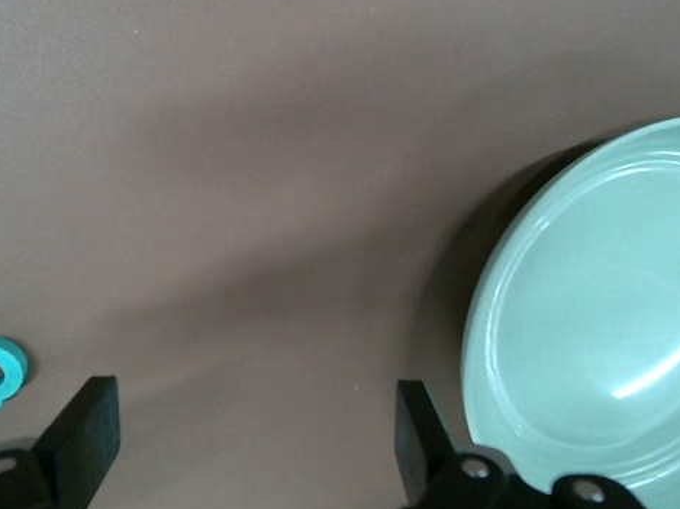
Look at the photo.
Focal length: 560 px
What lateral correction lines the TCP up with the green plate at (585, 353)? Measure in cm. 14.6 right
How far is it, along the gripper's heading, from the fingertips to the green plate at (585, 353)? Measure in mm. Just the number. 94
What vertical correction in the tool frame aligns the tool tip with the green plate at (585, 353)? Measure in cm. 2.5 down
